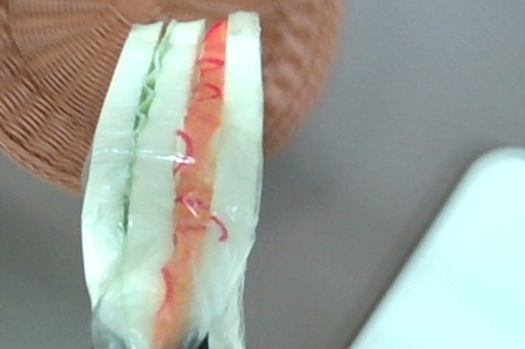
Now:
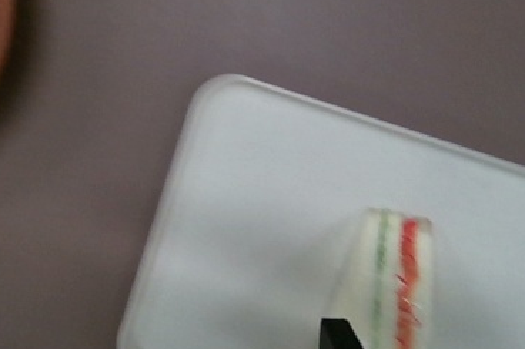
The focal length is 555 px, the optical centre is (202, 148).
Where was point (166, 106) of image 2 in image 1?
[438, 162]
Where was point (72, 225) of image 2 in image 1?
[311, 260]
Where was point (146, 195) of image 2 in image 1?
[395, 243]
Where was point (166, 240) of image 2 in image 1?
[406, 287]
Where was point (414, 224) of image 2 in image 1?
out of view
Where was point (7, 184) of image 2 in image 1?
hidden
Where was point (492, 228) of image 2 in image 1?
out of view
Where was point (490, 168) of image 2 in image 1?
out of view
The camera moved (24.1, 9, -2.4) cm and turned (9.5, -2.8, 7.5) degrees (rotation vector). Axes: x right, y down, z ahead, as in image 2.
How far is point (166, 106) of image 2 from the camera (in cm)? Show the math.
Same point in image 1: (438, 162)
Lens distortion: small
Corrected for the turn = (438, 162) rotated by (-9.5, 2.8, -7.5) degrees = (480, 222)
Parallax in x = 480 − 166 = 314 px
Pixels from centre = 480 − 202 = 278 px
Depth = (focal length × move right − pixels from centre × move ahead) ÷ parallax = (555 × 24.1 − 278 × (-2.4)) ÷ 314 = (13375.5 − (-667.2)) ÷ 314 = 14042.7 ÷ 314 = 44.7 cm
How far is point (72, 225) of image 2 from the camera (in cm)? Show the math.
Same point in image 1: (311, 260)
Lens distortion: small
Corrected for the turn = (311, 260) rotated by (-9.5, 2.8, -7.5) degrees = (366, 343)
Parallax in x = 366 − 72 = 294 px
Pixels from centre = 366 − 202 = 164 px
Depth = (focal length × move right − pixels from centre × move ahead) ÷ parallax = (555 × 24.1 − 164 × (-2.4)) ÷ 294 = (13375.5 − (-393.6)) ÷ 294 = 13769.1 ÷ 294 = 46.8 cm
